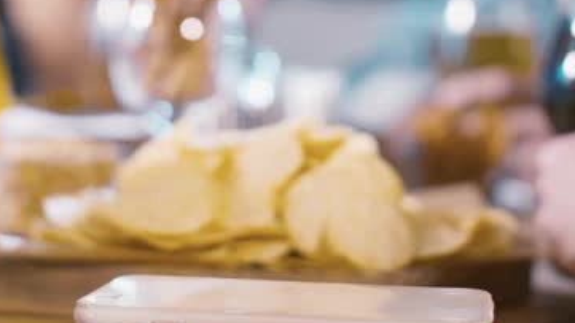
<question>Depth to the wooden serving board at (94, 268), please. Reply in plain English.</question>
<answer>The wooden serving board at (94, 268) appears at a camera distance of 91.3 centimeters.</answer>
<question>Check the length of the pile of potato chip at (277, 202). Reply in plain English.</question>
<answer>The estimate for the length of the pile of potato chip at (277, 202) is 21.4 centimeters.</answer>
